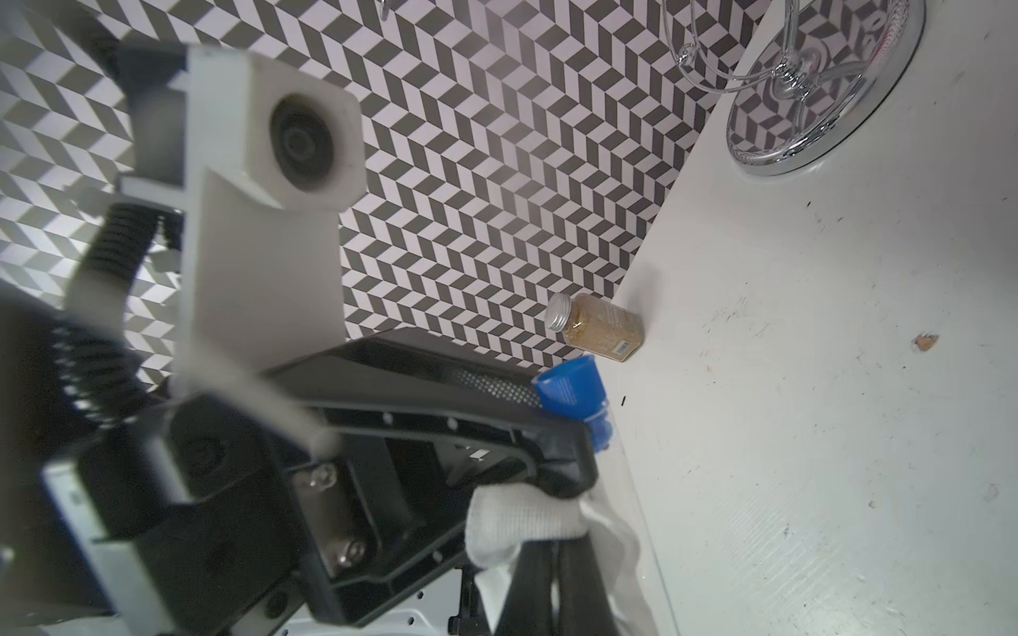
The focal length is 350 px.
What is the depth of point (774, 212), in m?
0.313
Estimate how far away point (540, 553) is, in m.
0.077
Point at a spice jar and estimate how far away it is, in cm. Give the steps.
Pixel: (599, 327)
Opposite edges: (546, 308), (642, 341)
Size in pixels = sqrt((642 - 546)^2 + (341 - 308)^2) = 102 px
Real size: about 11.8 cm
Depth = focal length * real size / size in pixels = 350 * 11.8 / 102 = 40.5 cm
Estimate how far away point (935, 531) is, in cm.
17.8
